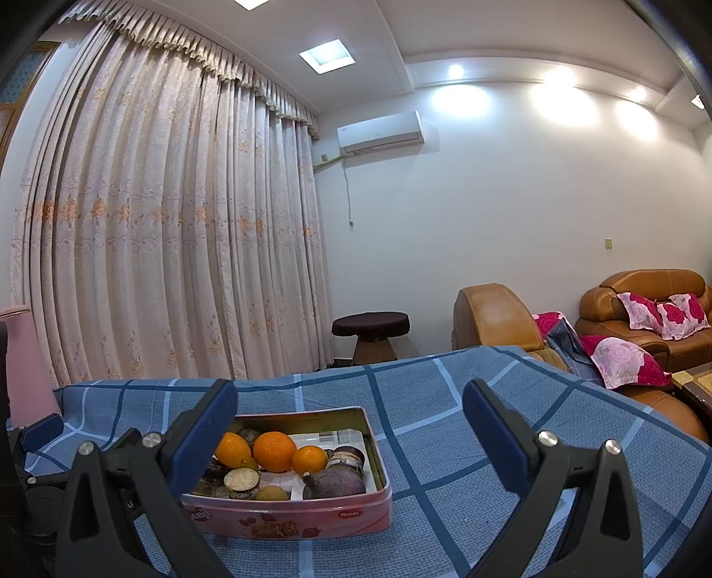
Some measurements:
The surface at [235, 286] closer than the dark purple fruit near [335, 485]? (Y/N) N
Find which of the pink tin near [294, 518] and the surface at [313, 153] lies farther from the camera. the surface at [313, 153]
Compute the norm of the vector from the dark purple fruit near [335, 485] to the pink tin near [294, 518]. roughly 0.04 metres
